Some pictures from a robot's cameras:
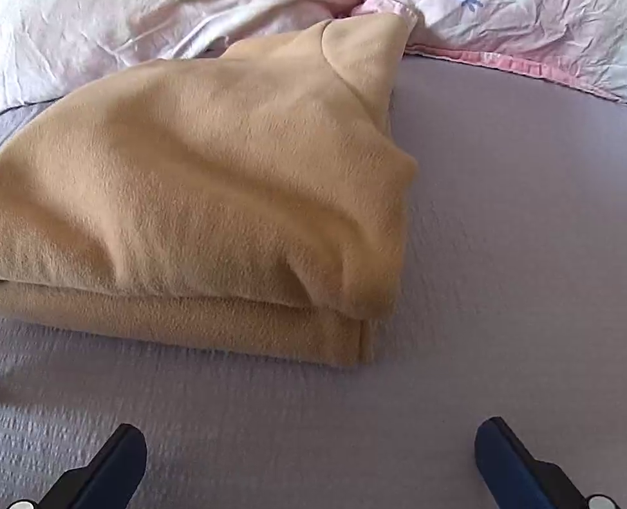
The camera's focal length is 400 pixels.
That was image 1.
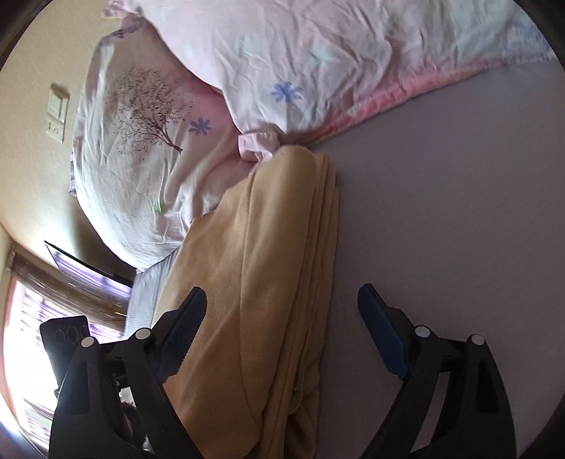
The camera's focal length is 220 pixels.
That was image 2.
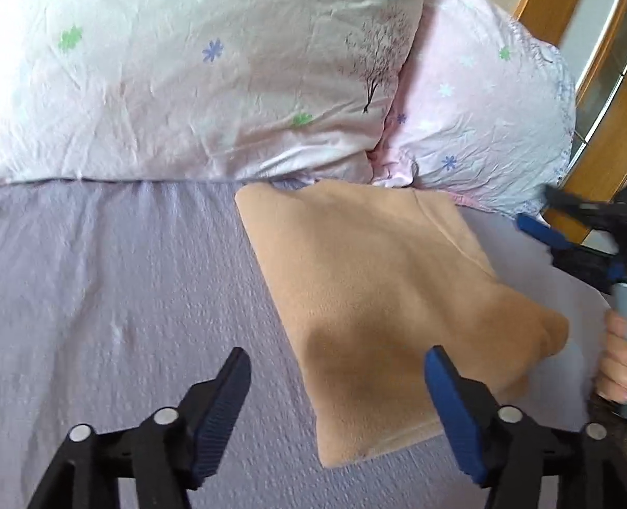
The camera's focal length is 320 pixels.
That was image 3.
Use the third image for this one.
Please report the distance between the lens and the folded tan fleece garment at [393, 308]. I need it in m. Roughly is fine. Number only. 0.18
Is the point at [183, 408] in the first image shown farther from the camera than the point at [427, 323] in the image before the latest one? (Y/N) Y
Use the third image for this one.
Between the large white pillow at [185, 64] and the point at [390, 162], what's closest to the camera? large white pillow at [185, 64]
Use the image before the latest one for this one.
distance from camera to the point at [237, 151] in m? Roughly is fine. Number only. 0.25
